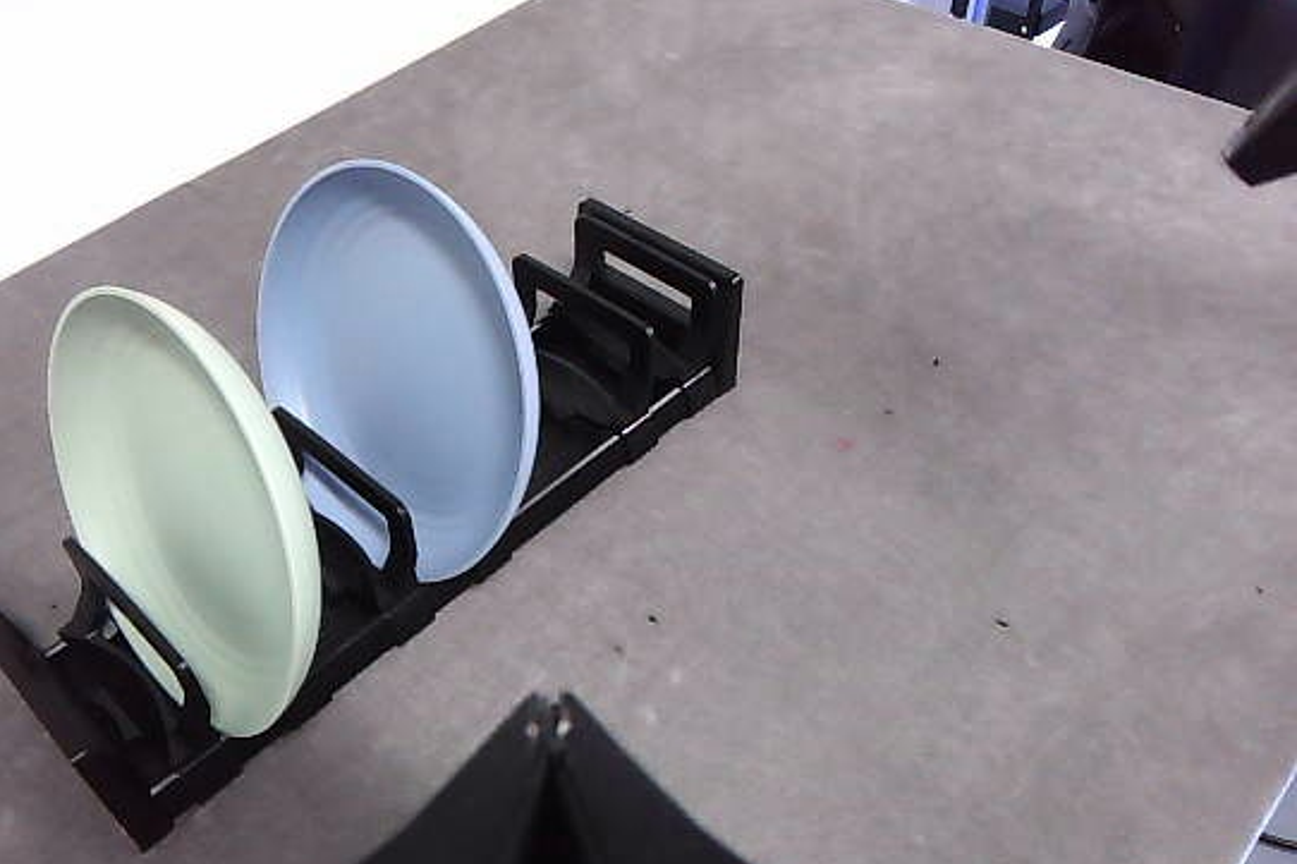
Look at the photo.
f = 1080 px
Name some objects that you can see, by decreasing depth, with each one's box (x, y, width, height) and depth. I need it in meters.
- light blue plate: [256, 160, 282, 422]; 0.526 m
- light green plate: [48, 287, 273, 448]; 0.489 m

